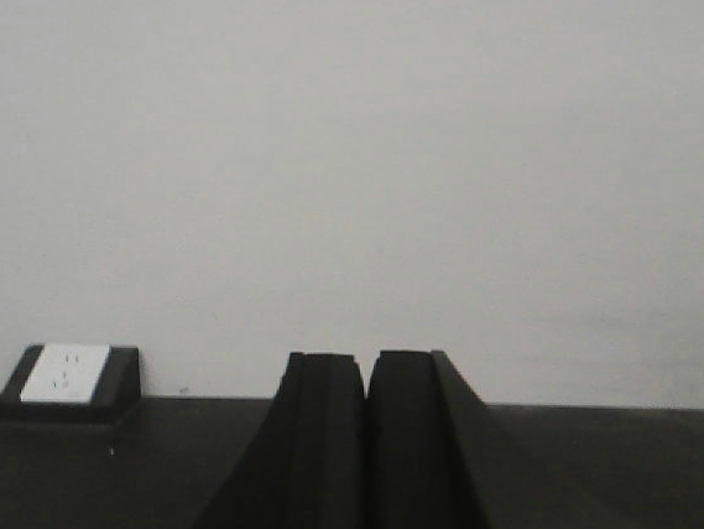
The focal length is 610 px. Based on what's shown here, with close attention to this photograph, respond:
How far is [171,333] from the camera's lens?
0.846m

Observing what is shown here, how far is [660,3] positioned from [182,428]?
2.591ft

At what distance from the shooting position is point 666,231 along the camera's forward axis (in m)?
0.805

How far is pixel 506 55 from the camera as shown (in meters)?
0.768

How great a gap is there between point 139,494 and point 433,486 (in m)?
0.608

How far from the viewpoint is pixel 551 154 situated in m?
0.790

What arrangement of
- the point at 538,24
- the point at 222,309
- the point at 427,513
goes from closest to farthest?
the point at 427,513 < the point at 538,24 < the point at 222,309

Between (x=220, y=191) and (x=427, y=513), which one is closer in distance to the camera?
(x=427, y=513)

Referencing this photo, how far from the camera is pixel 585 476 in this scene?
0.661m

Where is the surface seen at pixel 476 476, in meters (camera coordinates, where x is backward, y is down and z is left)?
(-0.080, 0.027, -0.016)

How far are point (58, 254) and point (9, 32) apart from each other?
0.946 ft

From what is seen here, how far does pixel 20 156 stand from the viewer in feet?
2.648

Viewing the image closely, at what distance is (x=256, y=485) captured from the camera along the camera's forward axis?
82 mm

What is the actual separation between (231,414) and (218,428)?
0.042 meters

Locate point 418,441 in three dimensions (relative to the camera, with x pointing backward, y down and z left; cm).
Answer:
(-9.4, 2.7, -1.0)

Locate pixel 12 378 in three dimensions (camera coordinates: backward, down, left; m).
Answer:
(-0.803, 0.144, 0.430)

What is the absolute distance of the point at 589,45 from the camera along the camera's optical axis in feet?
2.504

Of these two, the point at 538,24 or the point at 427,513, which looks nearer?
the point at 427,513

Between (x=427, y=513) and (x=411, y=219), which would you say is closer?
(x=427, y=513)

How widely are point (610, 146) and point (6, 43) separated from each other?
783mm

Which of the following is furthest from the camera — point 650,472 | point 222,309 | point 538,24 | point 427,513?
point 222,309

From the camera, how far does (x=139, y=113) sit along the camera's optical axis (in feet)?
2.600

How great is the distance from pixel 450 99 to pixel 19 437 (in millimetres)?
661
